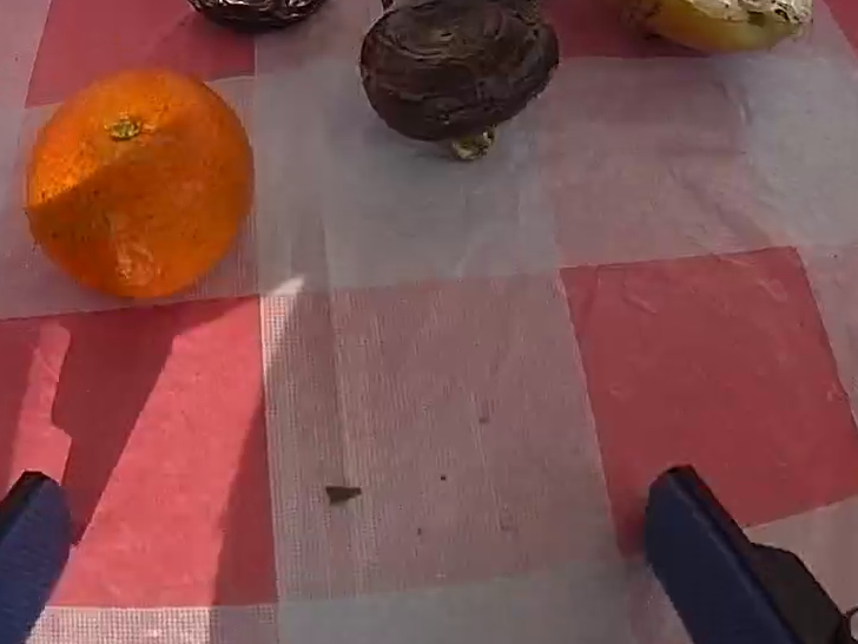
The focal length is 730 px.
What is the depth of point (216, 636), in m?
0.105
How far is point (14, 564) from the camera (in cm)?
8.9
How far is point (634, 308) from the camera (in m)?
0.132
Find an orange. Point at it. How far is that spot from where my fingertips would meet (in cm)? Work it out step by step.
Where the fingertips would meet: pixel (356, 471), depth ~ 13.1 cm
Orange: pixel (140, 172), depth ~ 11.1 cm
Forward = object depth - fingertip depth = 11.1 - 13.1 = -2.0 cm
Right of the fingertips ~ -3.4 cm
Down from the fingertips ~ -5.2 cm
Distance = sqrt(forward**2 + right**2 + down**2) = sqrt((-2.0)**2 + (-3.4)**2 + (-5.2)**2) = 6.5 cm
